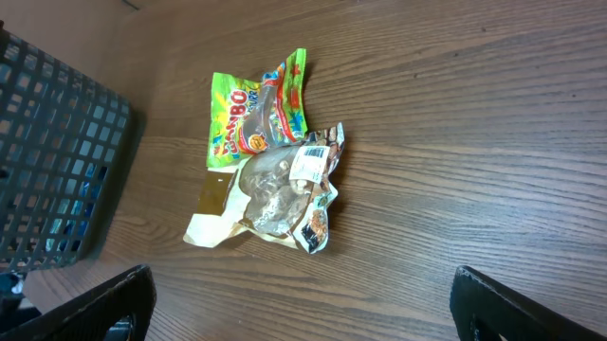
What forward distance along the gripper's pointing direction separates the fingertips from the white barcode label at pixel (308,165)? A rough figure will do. The white barcode label at pixel (308,165): 253 mm.
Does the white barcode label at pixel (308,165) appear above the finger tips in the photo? Yes.
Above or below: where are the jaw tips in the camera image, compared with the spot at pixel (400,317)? The jaw tips appear above the spot at pixel (400,317) in the camera image.
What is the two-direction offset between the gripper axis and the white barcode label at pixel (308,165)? Shift 8 mm to the right and 72 mm down.
